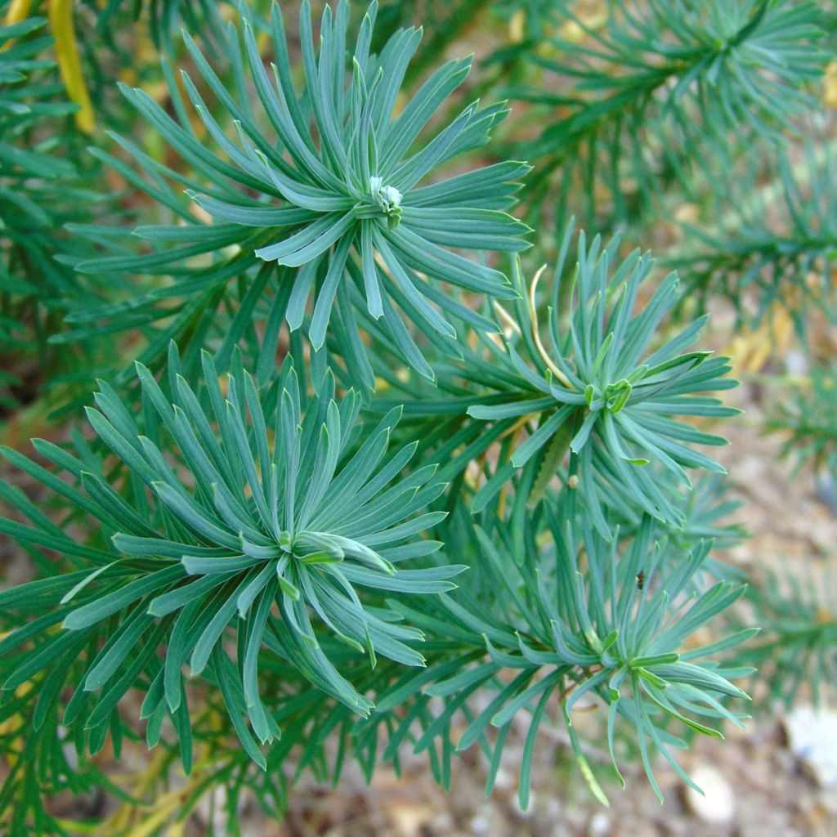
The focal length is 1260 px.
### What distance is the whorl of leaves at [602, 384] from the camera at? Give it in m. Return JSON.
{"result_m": 0.189}

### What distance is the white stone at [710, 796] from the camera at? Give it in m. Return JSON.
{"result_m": 0.367}

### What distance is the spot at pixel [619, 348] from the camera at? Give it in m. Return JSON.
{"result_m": 0.192}

